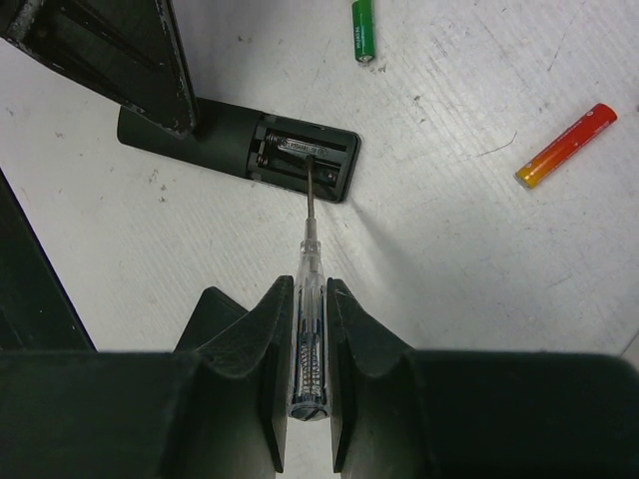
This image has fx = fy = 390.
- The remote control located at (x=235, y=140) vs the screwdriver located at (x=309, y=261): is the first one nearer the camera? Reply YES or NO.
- NO
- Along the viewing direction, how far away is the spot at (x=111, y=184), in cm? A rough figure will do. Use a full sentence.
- Along the camera's viewing axis, the spot at (x=111, y=184) is 26 centimetres out.
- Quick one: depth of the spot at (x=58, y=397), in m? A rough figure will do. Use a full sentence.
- The spot at (x=58, y=397) lies at roughly 0.03 metres from the camera.
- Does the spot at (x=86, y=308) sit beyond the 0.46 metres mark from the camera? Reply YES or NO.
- NO
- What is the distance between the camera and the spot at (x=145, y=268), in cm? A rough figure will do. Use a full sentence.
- The distance between the lens and the spot at (x=145, y=268) is 26 centimetres.
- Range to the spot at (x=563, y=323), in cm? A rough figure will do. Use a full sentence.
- The depth of the spot at (x=563, y=323) is 18 centimetres.
